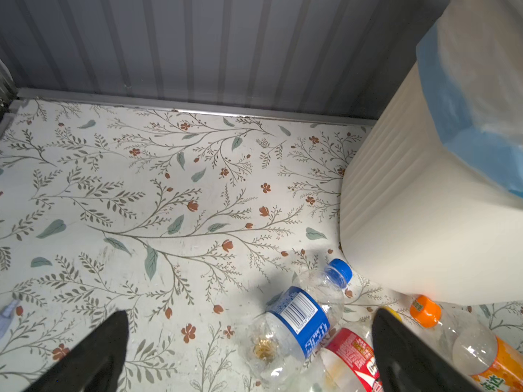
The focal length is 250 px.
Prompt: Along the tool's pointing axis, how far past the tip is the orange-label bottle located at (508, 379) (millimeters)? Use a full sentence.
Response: The axial distance from the jaws to the orange-label bottle located at (508, 379) is 79 mm.

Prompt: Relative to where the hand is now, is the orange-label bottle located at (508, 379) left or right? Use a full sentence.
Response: In this image, the orange-label bottle located at (508, 379) sits on the gripper's right.

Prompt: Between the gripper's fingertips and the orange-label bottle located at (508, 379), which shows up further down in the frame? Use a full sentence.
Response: The orange-label bottle located at (508, 379) is further down in the frame.

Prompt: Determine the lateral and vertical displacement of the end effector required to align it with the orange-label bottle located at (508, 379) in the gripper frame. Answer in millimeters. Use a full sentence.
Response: It's 273 mm right and 198 mm down in the gripper's frame.

